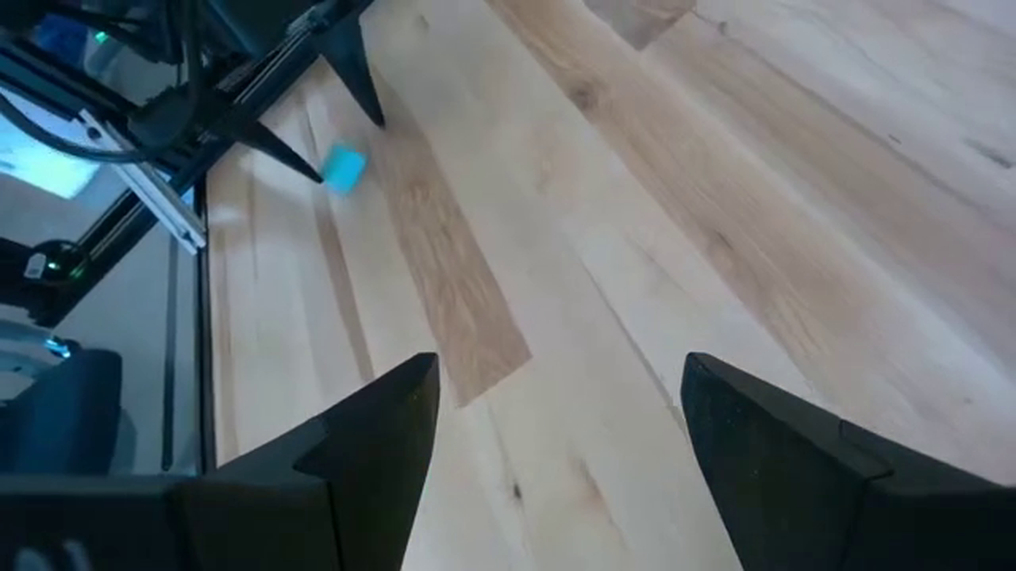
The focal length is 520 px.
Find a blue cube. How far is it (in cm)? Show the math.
Position in the image: (343, 167)
Endpoints: (331, 190), (353, 146)
Apparent size = √((353 − 331)² + (190 − 146)²) = 49 px
True size ≈ 3.7 cm
Depth = focal length × true size / apparent size = 520 × 3.7 / 49 = 39.3 cm
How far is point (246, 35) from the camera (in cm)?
27.4
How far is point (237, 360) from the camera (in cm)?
37.4
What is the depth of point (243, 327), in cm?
38.6
